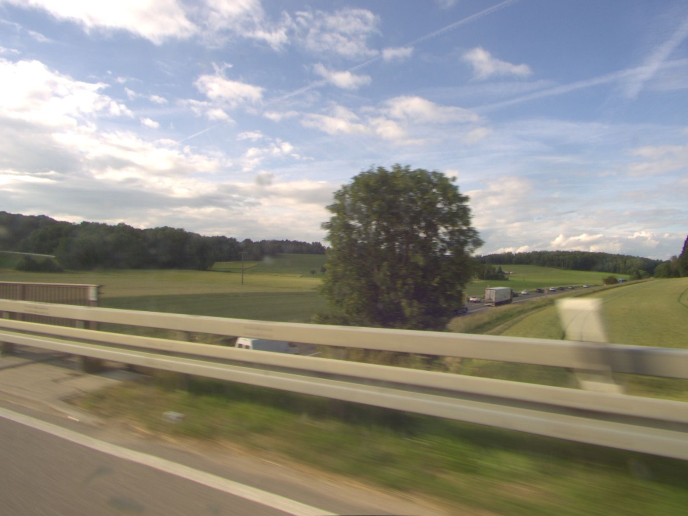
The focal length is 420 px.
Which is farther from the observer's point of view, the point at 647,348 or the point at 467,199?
the point at 647,348

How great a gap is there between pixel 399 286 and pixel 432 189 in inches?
246

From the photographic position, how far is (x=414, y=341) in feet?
76.0

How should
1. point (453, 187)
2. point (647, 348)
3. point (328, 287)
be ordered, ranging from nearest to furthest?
point (328, 287) < point (453, 187) < point (647, 348)

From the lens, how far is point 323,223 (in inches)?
1019

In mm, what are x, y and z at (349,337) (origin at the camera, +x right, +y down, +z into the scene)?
(364, 4284, 23512)

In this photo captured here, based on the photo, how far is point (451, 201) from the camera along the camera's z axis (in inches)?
923

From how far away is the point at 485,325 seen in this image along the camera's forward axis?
188 feet

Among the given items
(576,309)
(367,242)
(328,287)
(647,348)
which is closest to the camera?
(328,287)

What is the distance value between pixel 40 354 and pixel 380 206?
18825 millimetres

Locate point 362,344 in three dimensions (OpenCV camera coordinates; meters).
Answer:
(1.06, 4.54, 23.02)

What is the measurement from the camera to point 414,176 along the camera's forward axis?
82.5 ft

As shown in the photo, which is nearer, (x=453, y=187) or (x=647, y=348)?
(x=453, y=187)

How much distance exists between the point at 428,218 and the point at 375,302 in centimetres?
575

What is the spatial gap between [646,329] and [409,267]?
36611mm

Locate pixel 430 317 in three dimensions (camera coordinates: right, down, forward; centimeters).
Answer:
(466, 308, 2231)

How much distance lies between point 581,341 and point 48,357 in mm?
45010

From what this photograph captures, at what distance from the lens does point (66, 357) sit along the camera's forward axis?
6232 mm

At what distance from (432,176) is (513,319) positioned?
47.5 m

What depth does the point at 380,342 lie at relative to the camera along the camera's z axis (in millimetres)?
25435

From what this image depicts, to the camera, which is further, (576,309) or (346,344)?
(576,309)

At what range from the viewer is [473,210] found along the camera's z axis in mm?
24607

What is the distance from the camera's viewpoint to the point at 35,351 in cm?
649
